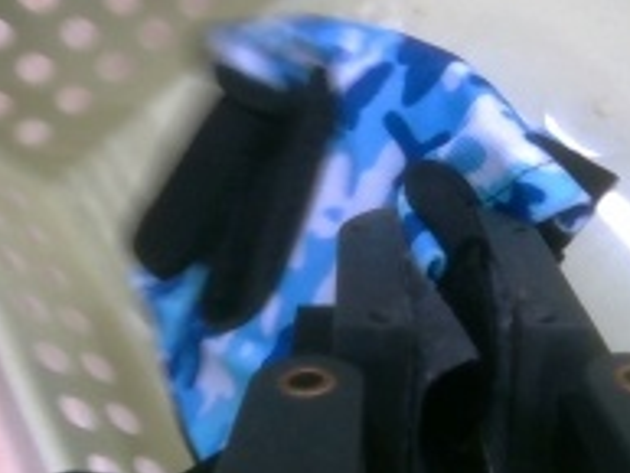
Question: If you measured straight from pixel (x=115, y=200) to pixel (x=585, y=141) with a ruler, what would you get?
Options: 6.2 cm | 13.4 cm | 2.9 cm | 28.8 cm
Answer: 13.4 cm

Question: If you measured straight from pixel (x=494, y=213) to pixel (x=305, y=442) with a ruler, what would you get?
Options: 6.3 cm | 4.2 cm | 9.6 cm | 14.5 cm
Answer: 4.2 cm

Question: If you measured straight from pixel (x=44, y=216) to pixel (x=197, y=4) with a ruler, what would you get?
Options: 34.2 cm | 7.6 cm | 72.7 cm | 16.1 cm
Answer: 7.6 cm

Question: What depth would a depth sensor at the camera report for pixel (x=585, y=141)?
Options: 76.2 cm | 36.1 cm | 17.1 cm
Answer: 17.1 cm

